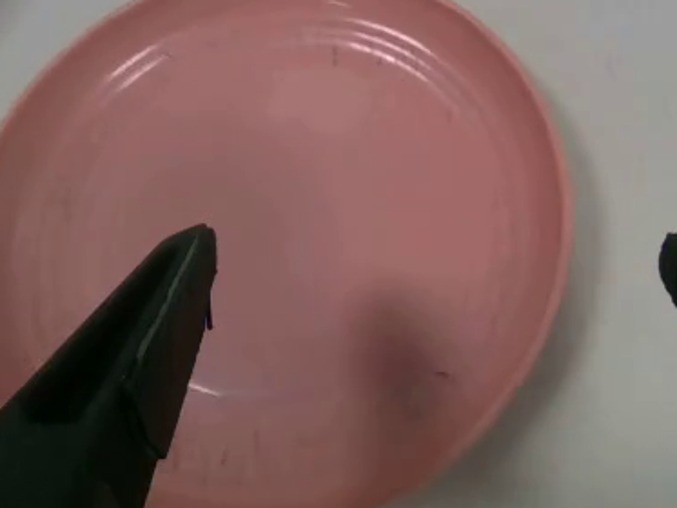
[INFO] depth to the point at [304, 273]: 7 inches
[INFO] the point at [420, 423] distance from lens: 7 inches
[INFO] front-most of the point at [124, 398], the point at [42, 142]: The point at [124, 398]
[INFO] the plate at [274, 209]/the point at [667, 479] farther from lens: The plate at [274, 209]
